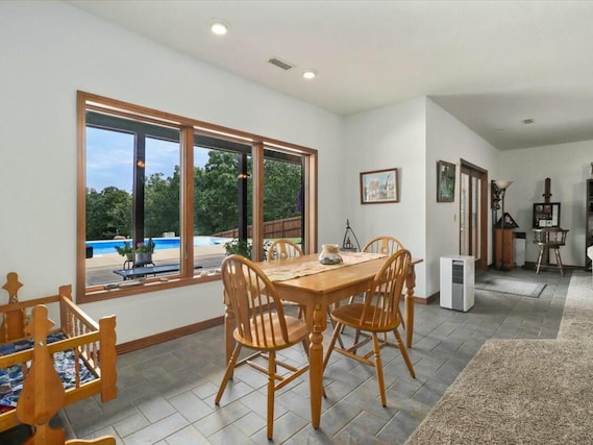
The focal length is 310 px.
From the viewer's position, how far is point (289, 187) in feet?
14.2

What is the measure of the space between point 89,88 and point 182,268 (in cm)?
172

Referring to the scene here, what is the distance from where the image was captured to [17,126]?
6.87ft

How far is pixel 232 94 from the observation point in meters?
3.39

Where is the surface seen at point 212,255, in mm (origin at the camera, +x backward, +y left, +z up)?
(-3438, 930, -367)

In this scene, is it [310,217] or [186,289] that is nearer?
[186,289]

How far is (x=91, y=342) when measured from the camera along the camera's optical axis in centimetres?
149

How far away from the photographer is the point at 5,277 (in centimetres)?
206

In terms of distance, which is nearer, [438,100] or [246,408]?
[246,408]

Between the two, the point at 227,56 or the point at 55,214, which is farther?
the point at 227,56

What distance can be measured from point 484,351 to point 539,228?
5.58 m

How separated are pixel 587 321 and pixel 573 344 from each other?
856mm

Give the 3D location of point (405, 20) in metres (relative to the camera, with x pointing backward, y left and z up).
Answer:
(-2.46, -0.86, 1.58)

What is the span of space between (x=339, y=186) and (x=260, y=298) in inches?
135

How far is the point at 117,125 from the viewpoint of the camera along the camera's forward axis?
2.72 meters

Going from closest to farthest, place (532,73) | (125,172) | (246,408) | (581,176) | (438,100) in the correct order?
(246,408) < (125,172) < (532,73) < (438,100) < (581,176)

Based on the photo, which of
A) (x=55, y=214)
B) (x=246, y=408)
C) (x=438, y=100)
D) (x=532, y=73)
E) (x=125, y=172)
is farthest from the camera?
(x=438, y=100)

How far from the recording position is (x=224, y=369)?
2.36 m

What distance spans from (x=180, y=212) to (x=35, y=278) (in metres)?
1.26

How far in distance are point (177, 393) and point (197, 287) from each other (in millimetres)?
1216

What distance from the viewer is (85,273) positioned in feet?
8.08

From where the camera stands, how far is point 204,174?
3.34 m

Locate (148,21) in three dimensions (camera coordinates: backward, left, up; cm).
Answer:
(-249, 118, 161)
